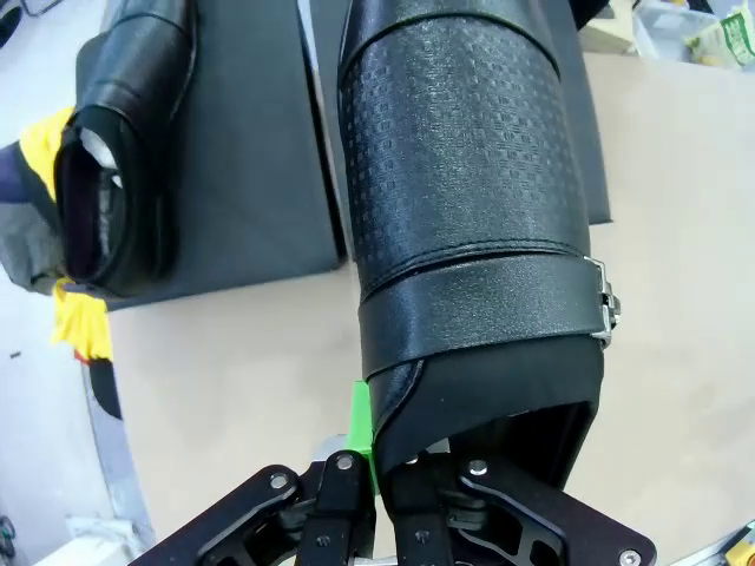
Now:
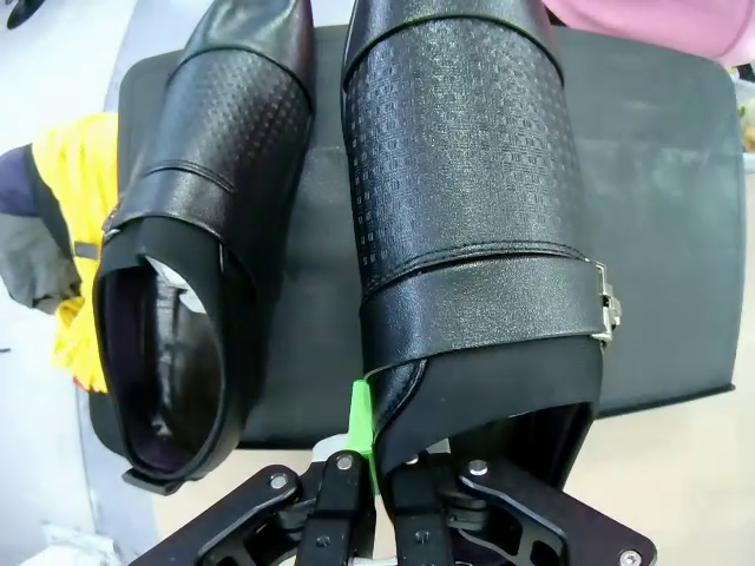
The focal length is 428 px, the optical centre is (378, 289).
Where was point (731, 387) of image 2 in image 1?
[613, 220]
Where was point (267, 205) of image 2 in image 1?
[163, 99]
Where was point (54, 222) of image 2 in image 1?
[44, 204]
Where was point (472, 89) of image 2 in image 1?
moved
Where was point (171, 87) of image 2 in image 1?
[106, 46]
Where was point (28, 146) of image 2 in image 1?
[17, 143]
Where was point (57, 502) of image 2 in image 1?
[76, 494]
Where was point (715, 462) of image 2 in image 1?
[639, 317]
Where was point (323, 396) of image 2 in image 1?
[227, 247]
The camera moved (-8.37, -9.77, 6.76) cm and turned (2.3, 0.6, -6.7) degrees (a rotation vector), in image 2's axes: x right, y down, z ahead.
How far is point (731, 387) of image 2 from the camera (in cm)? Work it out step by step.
Same point in image 1: (613, 220)
Lens distortion: too large to triangulate
Depth by eye ≈ 24.6 cm
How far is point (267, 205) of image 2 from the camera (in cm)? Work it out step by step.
Same point in image 1: (163, 99)
Lens distortion: too large to triangulate
Depth by eye ≈ 18.0 cm
